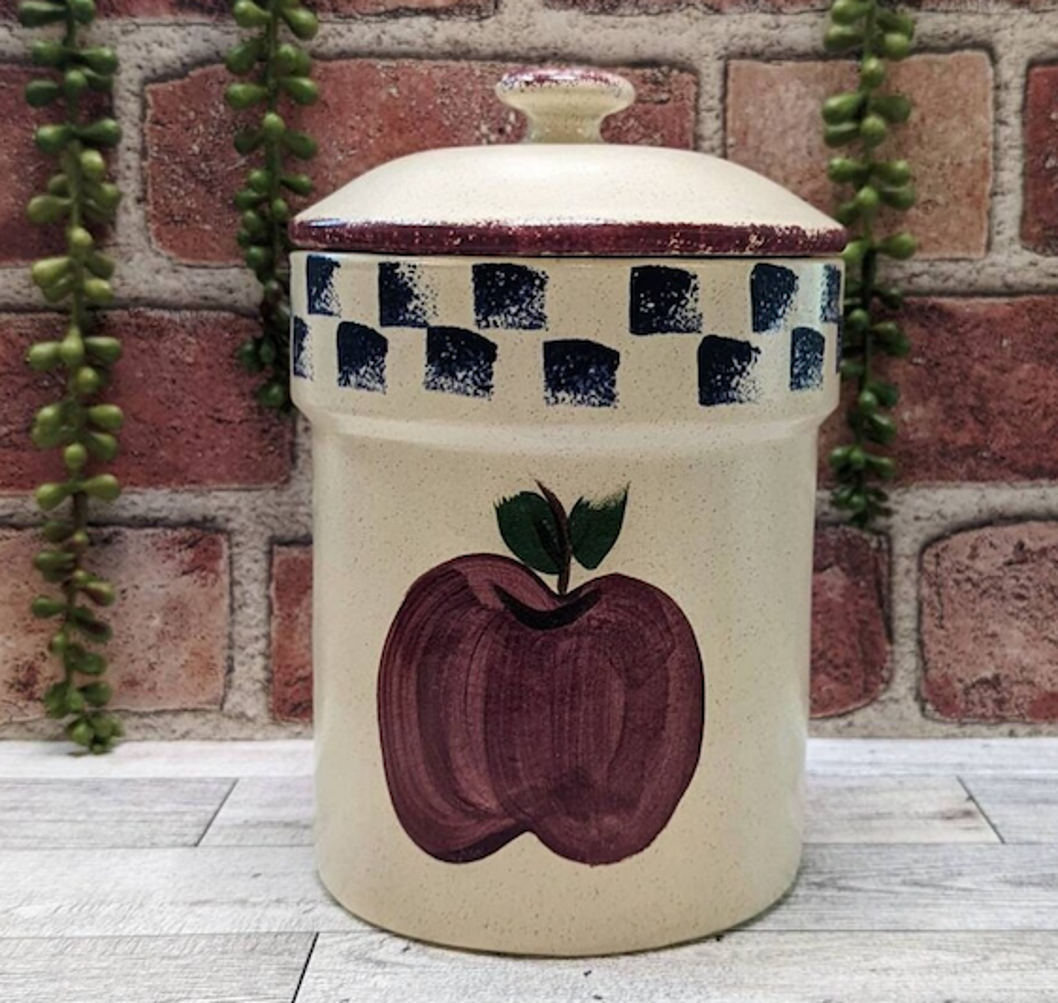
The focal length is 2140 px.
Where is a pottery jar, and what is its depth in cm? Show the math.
Position in the image: (563, 529)
Opposite edges: (556, 951), (571, 70)
Span in pixels = sqrt((571 - 556)^2 + (951 - 70)^2) = 881 px
Actual span ≈ 24.2 cm
Depth = focal length * actual span / span in pixels = 2140 * 24.2 / 881 = 58.8 cm
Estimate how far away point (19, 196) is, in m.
0.718
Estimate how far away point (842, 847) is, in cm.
65.9
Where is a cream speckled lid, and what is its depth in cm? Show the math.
Position in the image: (565, 191)
Opposite edges: (302, 213), (844, 232)
Span in pixels = sqrt((844 - 302)^2 + (232 - 213)^2) = 542 px
Actual span ≈ 14.7 cm
Depth = focal length * actual span / span in pixels = 2140 * 14.7 / 542 = 58.0 cm
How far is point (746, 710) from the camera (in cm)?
60.3
